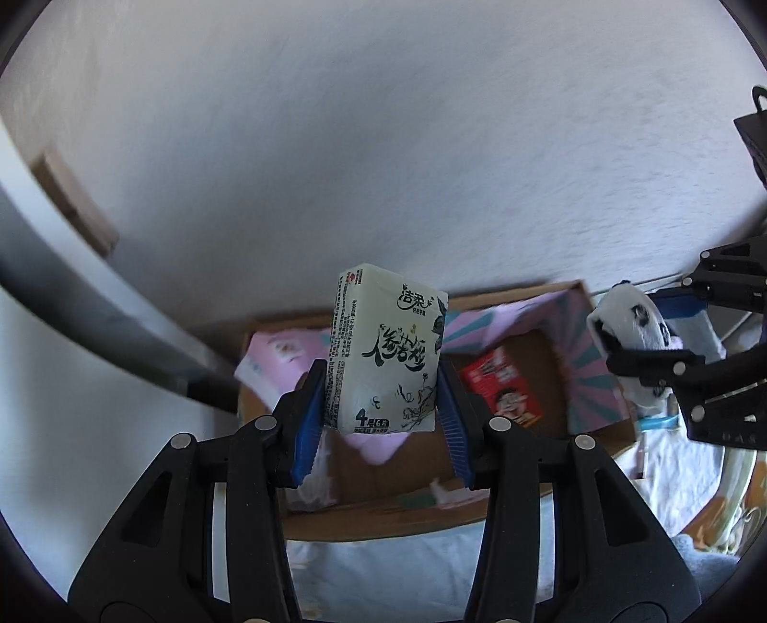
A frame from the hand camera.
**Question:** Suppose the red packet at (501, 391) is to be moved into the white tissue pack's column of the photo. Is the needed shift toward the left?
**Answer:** yes

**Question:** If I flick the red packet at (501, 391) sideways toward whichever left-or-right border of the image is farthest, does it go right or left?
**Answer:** left

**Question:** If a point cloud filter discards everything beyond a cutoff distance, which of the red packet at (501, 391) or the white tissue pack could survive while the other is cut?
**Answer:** the white tissue pack

